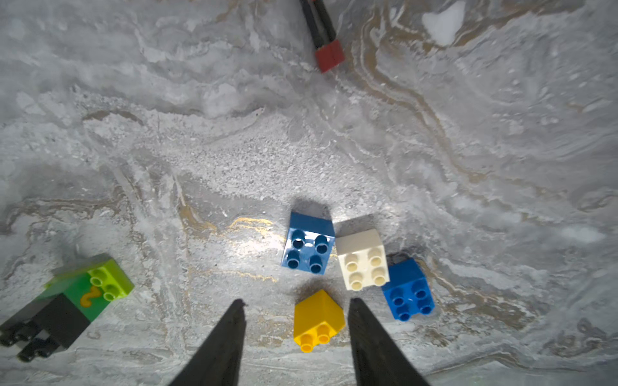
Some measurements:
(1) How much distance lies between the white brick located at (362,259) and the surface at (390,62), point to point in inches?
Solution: 5
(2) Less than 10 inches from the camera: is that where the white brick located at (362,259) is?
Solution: Yes.
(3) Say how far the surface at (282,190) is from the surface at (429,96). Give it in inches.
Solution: 4
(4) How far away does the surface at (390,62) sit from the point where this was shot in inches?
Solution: 5
